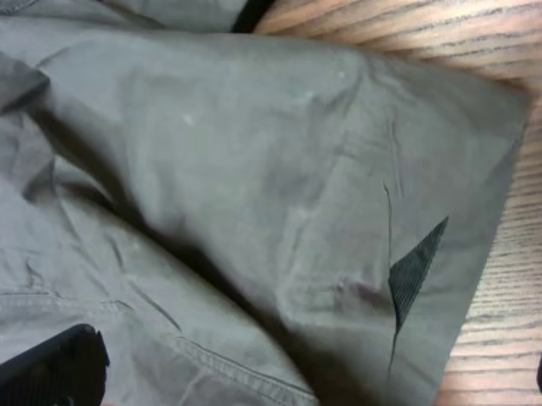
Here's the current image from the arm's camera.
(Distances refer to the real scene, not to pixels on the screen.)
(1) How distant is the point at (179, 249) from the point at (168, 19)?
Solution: ~12 cm.
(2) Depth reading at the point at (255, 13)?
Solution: ~22 cm.
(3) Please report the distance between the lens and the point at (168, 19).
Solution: ~23 cm.
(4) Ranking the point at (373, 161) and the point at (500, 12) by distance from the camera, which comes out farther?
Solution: The point at (373, 161).
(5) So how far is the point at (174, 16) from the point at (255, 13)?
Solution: ~4 cm.
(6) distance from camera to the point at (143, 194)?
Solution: ~26 cm.
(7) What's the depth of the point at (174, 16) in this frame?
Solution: ~23 cm.
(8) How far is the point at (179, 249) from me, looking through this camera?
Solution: ~26 cm.
